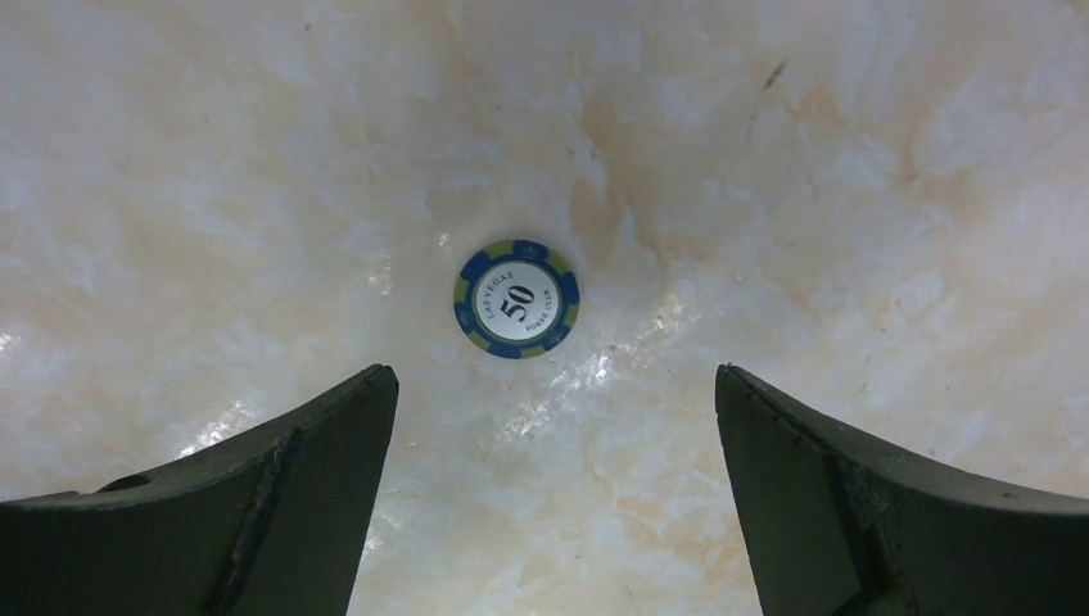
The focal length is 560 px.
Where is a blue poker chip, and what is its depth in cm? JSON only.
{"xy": [515, 288], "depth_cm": 17.6}
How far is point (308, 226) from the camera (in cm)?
16.6
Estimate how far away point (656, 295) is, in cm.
18.0
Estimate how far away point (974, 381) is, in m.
0.20
